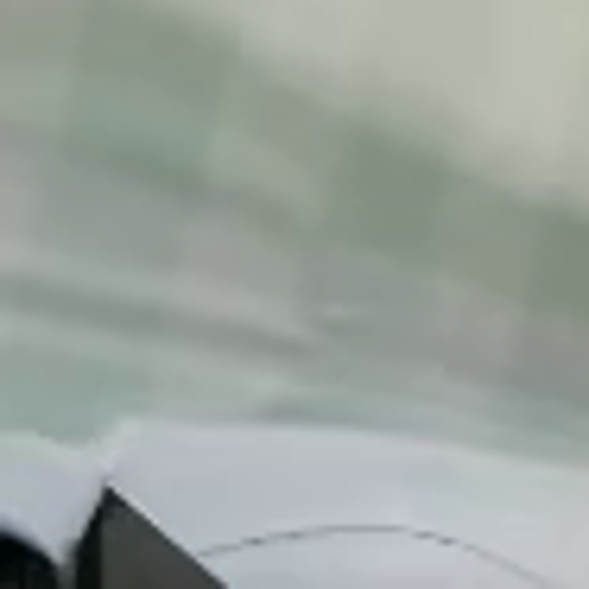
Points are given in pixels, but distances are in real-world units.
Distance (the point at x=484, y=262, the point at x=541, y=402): 0.048 m.
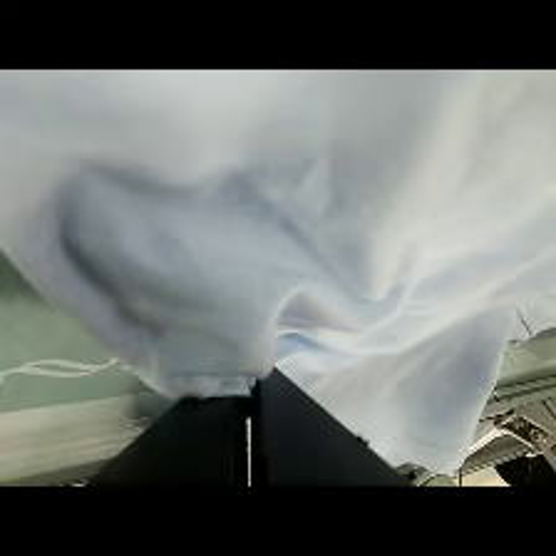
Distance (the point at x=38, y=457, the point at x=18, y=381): 0.050 m.
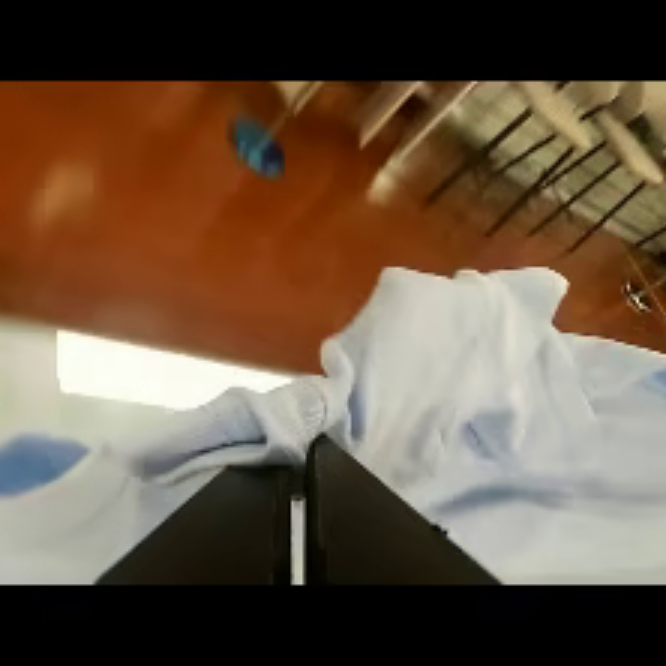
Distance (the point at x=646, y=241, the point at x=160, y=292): 3.697 m.
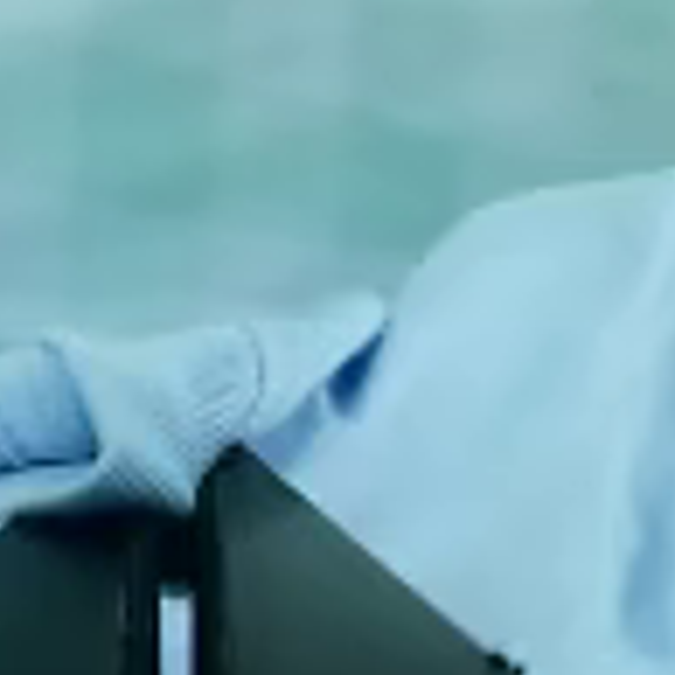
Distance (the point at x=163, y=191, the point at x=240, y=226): 0.023 m.
